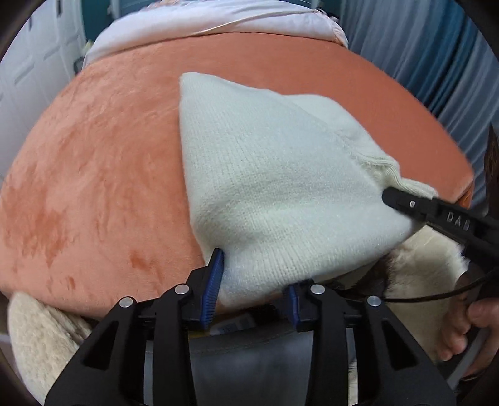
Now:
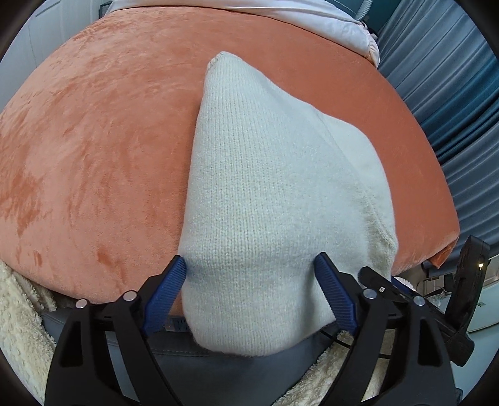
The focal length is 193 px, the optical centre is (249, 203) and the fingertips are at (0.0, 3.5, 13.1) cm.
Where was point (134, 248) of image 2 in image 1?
[165, 245]
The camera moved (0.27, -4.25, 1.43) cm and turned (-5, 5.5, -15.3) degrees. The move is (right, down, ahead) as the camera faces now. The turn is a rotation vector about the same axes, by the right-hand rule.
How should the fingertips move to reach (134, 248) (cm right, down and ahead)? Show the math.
In image 1: (165, 245)
Lens distortion: too large to triangulate
Estimated depth ≈ 16.0 cm
Right of the camera ≈ -11.2 cm
Down from the camera ≈ 4.4 cm
Offset = (right, down, depth) - fingertips = (-11.2, 4.4, 16.0) - (0.0, 3.5, 13.1) = (-11.2, 0.9, 2.9) cm
Between the fingers? no
